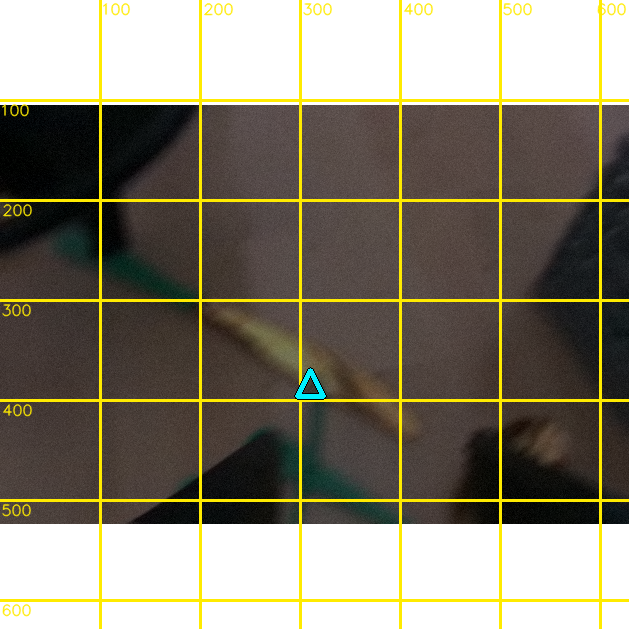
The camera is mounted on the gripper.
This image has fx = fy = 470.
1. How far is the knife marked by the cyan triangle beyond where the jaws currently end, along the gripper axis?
120 mm
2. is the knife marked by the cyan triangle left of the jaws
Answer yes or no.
yes
